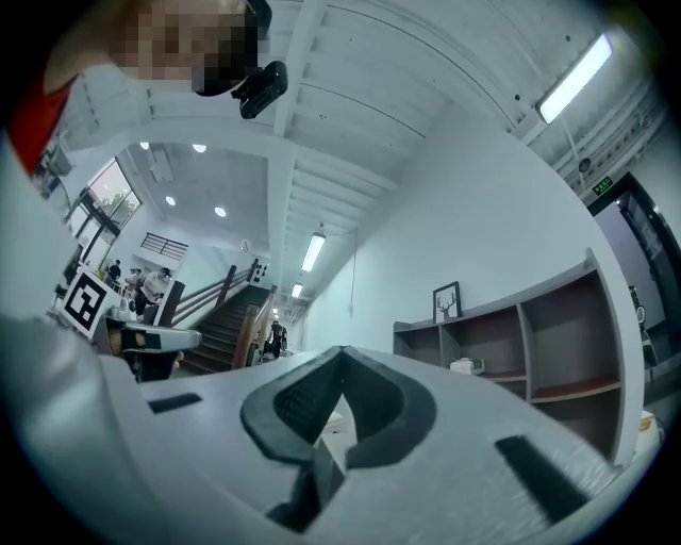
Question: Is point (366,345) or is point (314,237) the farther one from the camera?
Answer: point (314,237)

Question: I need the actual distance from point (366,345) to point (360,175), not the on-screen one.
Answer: 1.62 meters

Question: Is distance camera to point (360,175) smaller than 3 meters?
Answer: yes

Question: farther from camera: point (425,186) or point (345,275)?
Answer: point (345,275)

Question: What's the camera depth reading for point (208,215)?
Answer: 2.63 meters

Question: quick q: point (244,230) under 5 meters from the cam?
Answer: yes

